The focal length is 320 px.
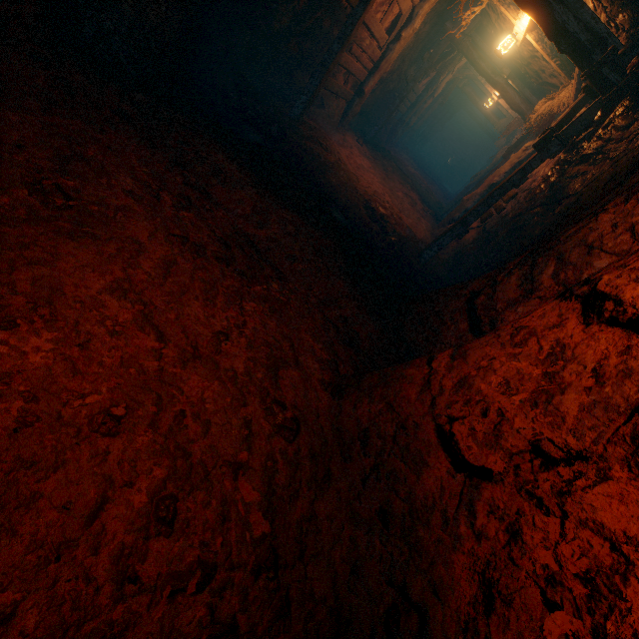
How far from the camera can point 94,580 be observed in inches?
47.7

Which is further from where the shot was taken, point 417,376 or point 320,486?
point 417,376

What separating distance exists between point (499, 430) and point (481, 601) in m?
0.78

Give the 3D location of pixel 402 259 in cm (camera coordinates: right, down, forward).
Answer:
(167, -121, 639)

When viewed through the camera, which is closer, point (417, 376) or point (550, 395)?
point (550, 395)

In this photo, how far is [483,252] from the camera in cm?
638

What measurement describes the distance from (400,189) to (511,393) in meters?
9.53

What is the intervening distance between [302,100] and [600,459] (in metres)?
7.69

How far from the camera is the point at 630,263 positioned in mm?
1911

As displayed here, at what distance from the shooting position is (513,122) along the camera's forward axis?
11.4 meters

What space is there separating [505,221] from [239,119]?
580 cm

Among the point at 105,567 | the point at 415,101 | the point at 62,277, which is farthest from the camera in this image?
the point at 415,101

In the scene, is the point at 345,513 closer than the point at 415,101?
Yes

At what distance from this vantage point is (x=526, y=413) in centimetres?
173

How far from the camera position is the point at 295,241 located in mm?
3713

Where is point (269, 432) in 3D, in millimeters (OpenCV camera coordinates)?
(-331, 744, 2098)

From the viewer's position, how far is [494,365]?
2088mm

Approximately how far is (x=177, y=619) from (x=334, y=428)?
4.55 feet

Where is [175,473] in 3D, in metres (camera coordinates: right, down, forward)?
(-0.74, 0.79, 1.64)

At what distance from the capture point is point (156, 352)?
6.41 ft

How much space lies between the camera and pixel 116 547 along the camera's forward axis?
1314 millimetres

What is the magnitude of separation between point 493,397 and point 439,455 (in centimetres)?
48

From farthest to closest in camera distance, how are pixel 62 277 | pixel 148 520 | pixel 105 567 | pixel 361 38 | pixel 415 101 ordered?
pixel 415 101
pixel 361 38
pixel 62 277
pixel 148 520
pixel 105 567
